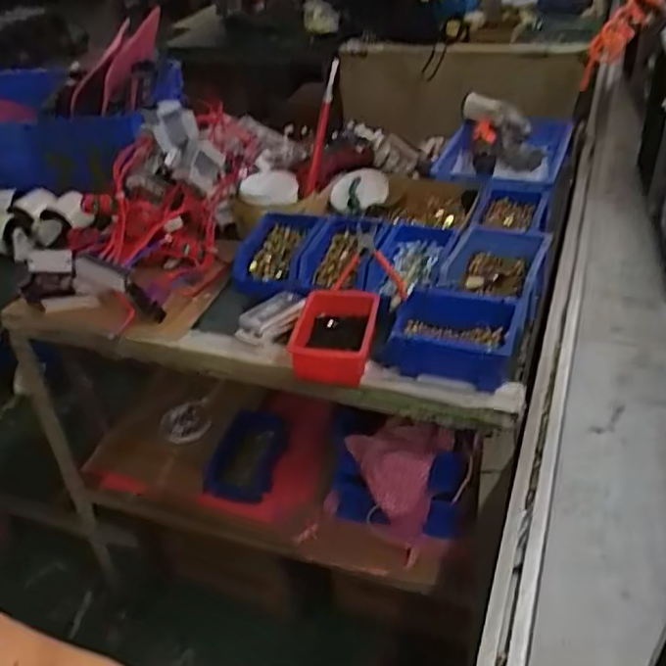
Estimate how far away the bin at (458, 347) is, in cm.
84.9
